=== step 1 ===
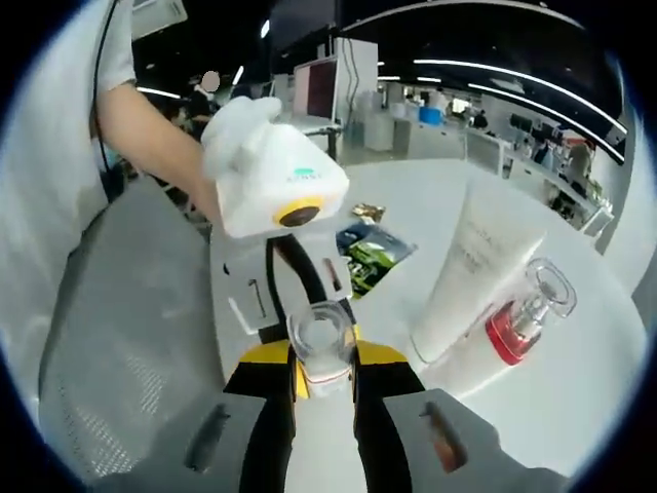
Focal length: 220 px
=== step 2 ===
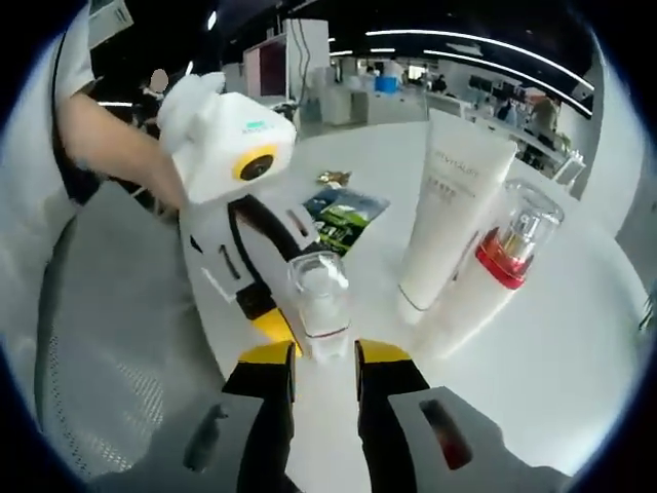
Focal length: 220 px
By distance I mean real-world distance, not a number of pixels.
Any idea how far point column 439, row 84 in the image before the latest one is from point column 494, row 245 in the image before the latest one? I'd say 6061 mm.
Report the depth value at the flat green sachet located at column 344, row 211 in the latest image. That's 342 mm.
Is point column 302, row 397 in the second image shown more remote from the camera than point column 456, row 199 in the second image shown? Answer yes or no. Yes
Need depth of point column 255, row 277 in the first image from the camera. Looks like 144 mm.
